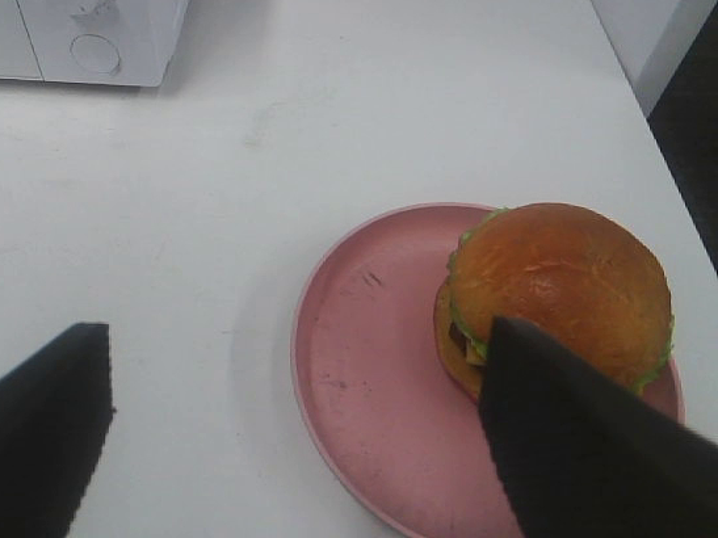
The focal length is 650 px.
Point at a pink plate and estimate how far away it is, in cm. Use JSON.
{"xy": [370, 368], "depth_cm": 36.9}
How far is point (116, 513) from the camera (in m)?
0.327
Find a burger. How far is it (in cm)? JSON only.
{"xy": [559, 280], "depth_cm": 28.5}
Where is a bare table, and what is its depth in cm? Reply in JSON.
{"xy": [142, 238], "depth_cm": 43.9}
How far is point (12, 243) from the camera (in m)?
0.433
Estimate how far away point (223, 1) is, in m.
0.625
